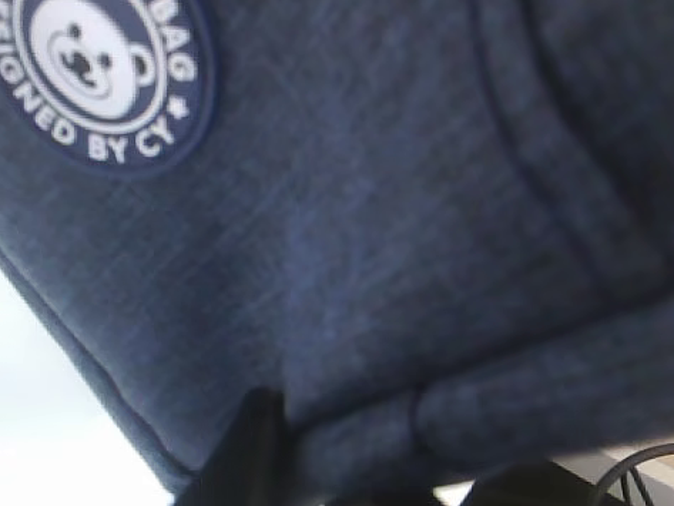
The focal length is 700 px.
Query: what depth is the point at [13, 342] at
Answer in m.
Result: I'd say 0.138 metres.
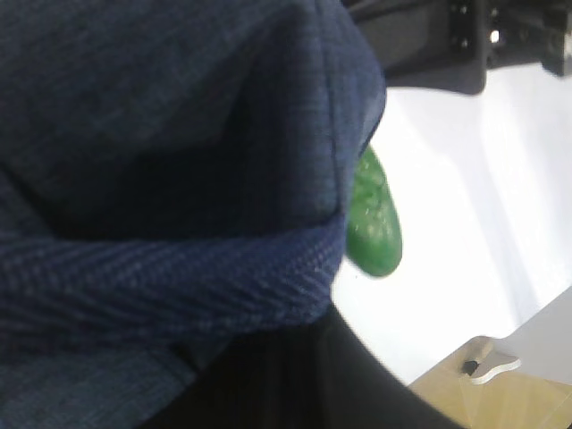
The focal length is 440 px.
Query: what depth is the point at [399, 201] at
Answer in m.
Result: I'd say 0.420 metres.
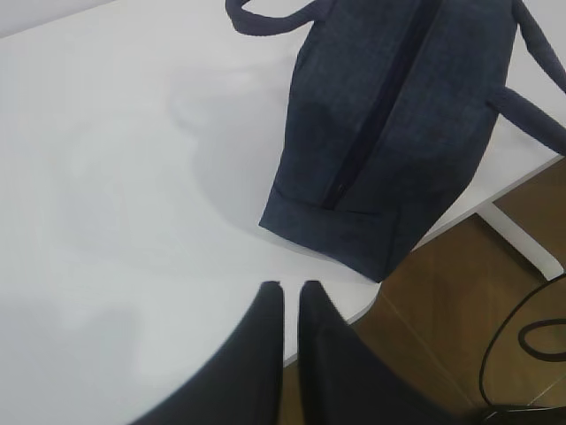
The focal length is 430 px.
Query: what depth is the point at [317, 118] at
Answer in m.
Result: I'd say 0.219 metres.
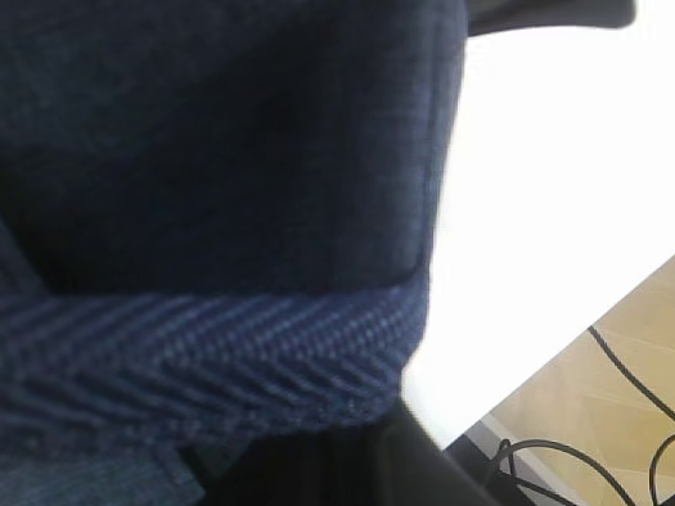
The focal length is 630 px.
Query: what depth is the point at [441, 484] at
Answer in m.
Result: I'd say 0.078 metres.
